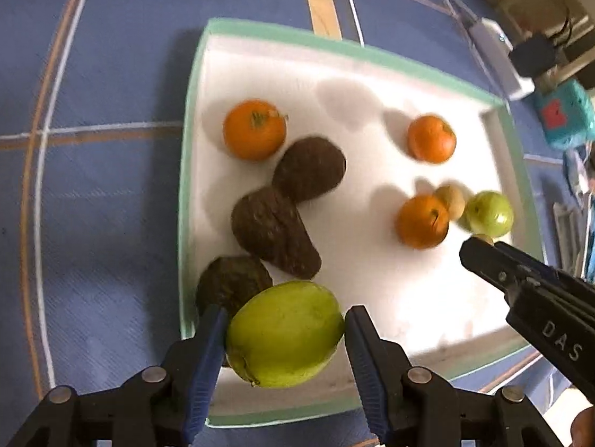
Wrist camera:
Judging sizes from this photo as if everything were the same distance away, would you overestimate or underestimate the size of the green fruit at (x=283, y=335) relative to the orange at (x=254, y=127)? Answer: overestimate
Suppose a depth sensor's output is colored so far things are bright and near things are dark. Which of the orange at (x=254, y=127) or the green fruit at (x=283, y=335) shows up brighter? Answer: the orange
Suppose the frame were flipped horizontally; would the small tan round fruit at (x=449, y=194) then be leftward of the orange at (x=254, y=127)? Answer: yes
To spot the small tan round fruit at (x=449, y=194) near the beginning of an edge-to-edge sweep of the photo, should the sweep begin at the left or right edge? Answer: right
